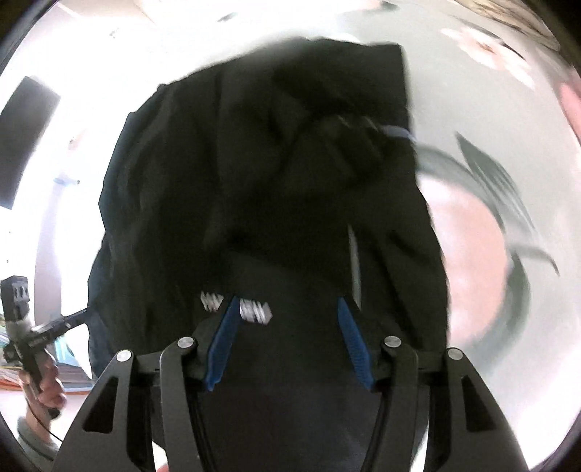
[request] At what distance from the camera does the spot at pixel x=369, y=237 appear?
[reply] It's 16.5 cm away.
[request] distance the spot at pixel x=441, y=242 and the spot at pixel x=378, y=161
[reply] Around 8.6 cm, point to point.
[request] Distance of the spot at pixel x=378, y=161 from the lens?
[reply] Close to 17.2 cm.
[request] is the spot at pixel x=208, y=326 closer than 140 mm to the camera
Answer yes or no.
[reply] Yes
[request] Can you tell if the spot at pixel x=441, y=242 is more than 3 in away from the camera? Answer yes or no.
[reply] Yes
